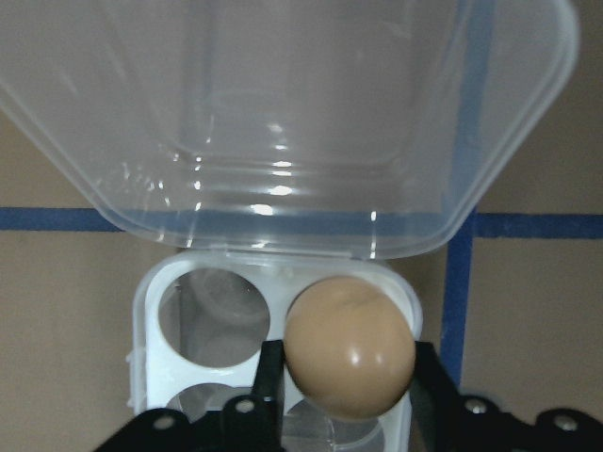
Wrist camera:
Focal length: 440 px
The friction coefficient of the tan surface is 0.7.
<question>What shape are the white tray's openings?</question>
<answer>Round</answer>
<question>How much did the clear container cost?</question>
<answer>I can't tell the container's price from the photo.</answer>
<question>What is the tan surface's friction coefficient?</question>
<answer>It is 0.7.</answer>
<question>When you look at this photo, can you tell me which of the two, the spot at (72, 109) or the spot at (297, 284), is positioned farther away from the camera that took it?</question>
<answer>The spot at (72, 109)</answer>
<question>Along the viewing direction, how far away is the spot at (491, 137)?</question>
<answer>~6.6 inches</answer>
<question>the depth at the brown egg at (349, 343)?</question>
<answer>~4.7 inches</answer>
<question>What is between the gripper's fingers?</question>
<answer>Egg</answer>
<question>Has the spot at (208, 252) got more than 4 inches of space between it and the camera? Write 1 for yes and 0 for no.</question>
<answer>1</answer>
